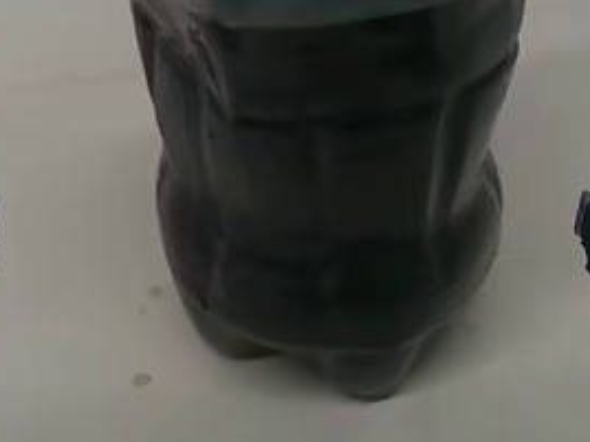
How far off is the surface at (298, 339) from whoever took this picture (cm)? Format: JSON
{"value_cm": 15.1}

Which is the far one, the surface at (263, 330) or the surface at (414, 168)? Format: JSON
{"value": "surface at (263, 330)"}

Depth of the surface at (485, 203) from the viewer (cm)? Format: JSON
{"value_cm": 15.6}

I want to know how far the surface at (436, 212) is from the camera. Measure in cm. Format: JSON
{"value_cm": 14.1}

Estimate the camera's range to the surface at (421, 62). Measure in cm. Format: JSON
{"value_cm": 12.0}

